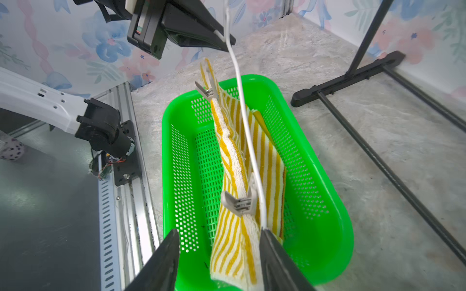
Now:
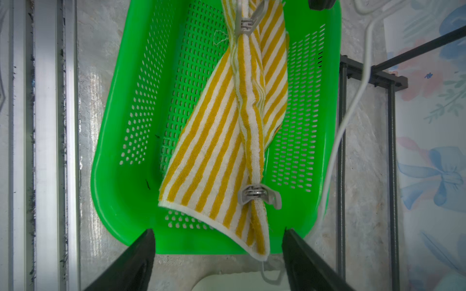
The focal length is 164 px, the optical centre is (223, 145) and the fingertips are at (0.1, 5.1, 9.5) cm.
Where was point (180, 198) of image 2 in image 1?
[218, 266]
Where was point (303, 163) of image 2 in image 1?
[312, 190]
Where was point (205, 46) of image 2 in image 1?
[214, 152]
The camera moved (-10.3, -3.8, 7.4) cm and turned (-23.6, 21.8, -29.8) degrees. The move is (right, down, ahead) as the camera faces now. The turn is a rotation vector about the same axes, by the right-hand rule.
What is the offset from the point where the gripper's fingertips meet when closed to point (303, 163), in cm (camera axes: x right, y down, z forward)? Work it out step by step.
Same point in image 1: (312, 190)
Lens distortion: small
Corrected for the turn = (312, 190) rotated by (23.6, -21.8, 29.8) degrees = (229, 140)
Parallax in x = 229 − 303 = -74 px
Pixels from centre = 229 − 223 = 6 px
Depth = (focal length × move right − pixels from centre × move ahead) / parallax = (164 × (-10.3) − 6 × 7.4) / (-74) = (-1689.2 − 44.4) / (-74) = -1733.6 / (-74) = 23.4 cm
Right of the camera ≈ 11.6 cm
Down from the camera ≈ 2.4 cm
From the fingertips = (right, down, depth) − fingertips = (11.6, 2.4, 23.4) − (0.1, 5.1, 9.5) = (11.5, -2.7, 13.9) cm
Would the fingertips close on that exact spot? no
